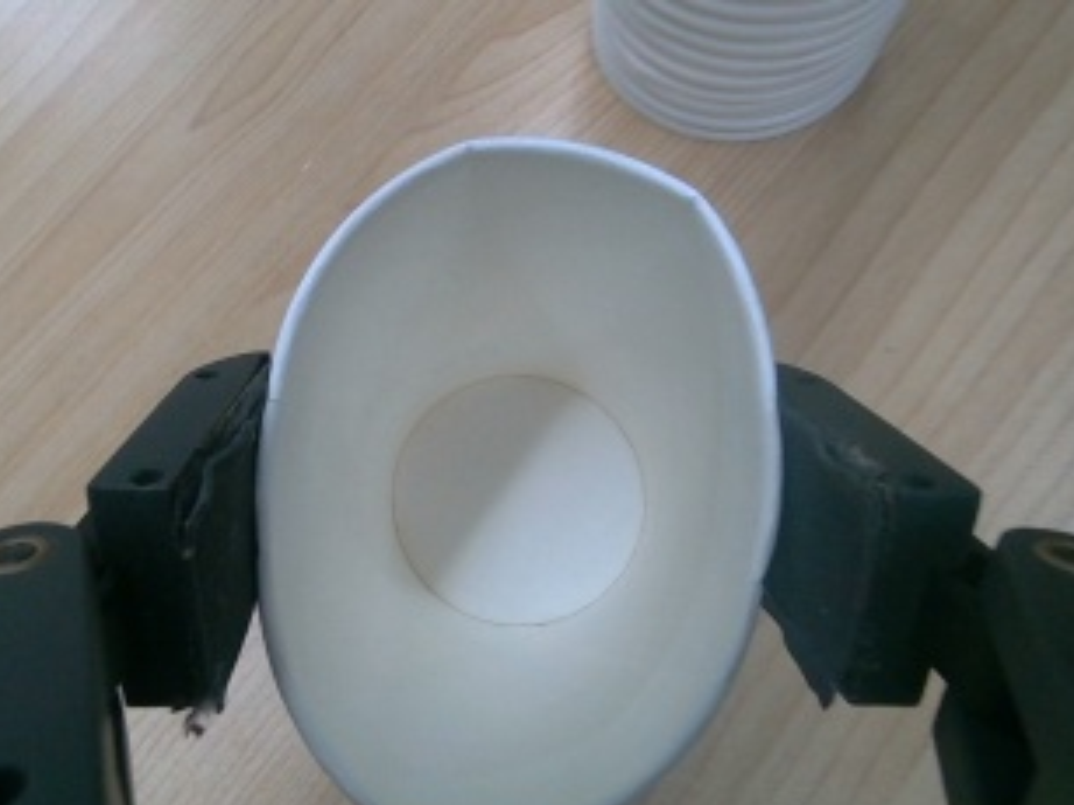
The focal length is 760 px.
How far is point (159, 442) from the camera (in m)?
0.080
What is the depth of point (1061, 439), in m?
0.164
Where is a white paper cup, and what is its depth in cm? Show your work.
Position in the image: (732, 68)
Edge pixels: (603, 70), (865, 70)
Size in the image = 865 - 603 = 262 px
Physical size ≈ 6.1 cm
Depth = focal length * physical size / size in the image = 760 * 6.1 / 262 = 17.7 cm
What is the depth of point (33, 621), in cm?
6.3
